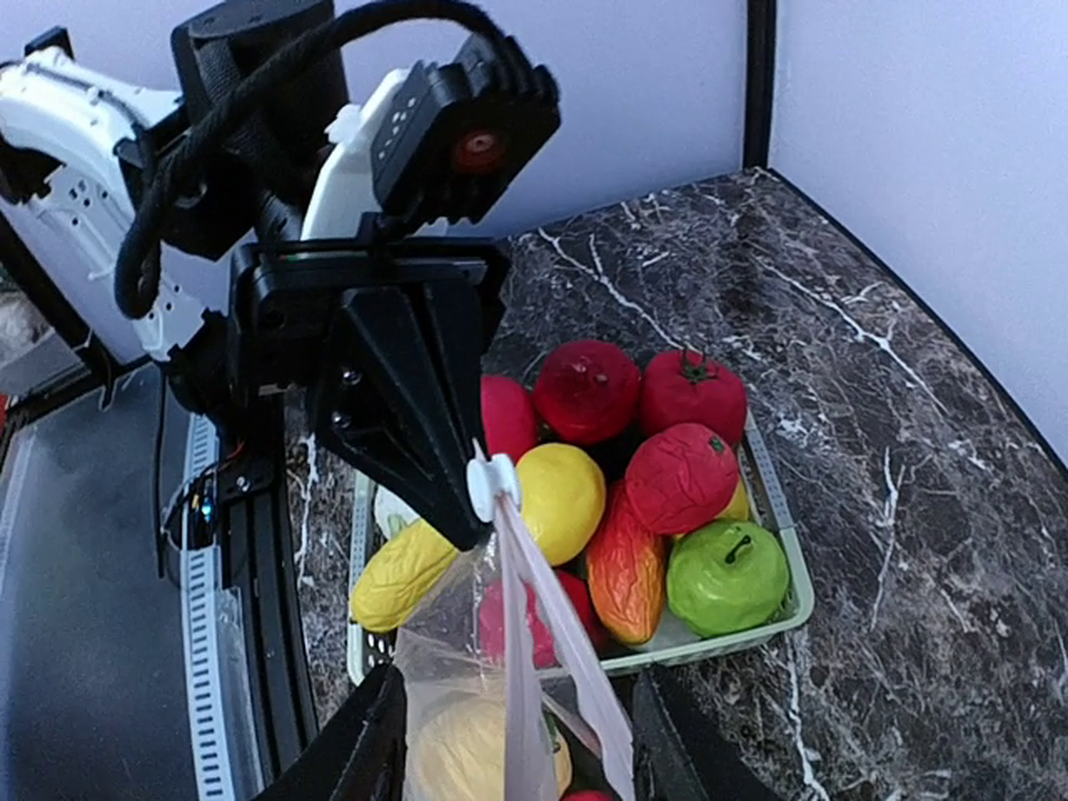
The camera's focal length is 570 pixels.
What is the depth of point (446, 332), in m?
0.172
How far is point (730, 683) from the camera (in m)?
0.354
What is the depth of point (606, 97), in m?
0.653
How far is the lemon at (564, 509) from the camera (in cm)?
34.9
